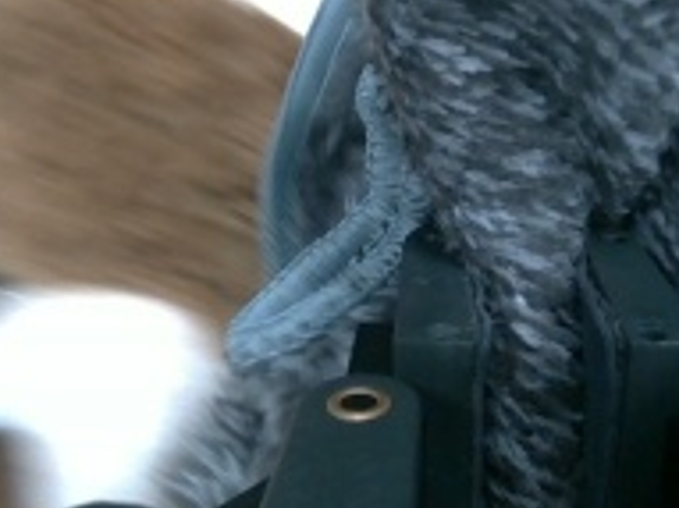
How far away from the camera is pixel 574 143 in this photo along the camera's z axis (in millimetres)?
86

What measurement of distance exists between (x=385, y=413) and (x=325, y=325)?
32 mm

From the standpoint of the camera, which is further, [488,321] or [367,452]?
[488,321]

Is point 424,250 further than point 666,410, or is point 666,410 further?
point 424,250

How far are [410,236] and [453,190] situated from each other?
0.010 meters

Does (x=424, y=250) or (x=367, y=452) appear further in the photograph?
(x=424, y=250)

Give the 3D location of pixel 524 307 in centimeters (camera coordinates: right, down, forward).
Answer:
(2.1, 0.6, 8.6)

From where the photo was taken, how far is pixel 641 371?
71mm

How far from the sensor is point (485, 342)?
0.287 feet

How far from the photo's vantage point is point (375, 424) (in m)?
0.069

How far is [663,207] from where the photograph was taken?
0.300ft

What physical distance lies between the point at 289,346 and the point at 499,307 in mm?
30

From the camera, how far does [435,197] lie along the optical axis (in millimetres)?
92

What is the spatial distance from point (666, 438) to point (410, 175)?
4.3 centimetres

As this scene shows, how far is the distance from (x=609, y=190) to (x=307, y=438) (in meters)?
0.046

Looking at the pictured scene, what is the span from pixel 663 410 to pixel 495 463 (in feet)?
0.073

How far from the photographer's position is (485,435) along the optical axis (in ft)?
0.290

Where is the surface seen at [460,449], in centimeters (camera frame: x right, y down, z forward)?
(1.2, 1.9, 7.7)

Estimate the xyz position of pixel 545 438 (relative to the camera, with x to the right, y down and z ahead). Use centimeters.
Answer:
(2.4, 2.1, 8.6)

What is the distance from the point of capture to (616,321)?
0.246 ft

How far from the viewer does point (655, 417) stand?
73mm
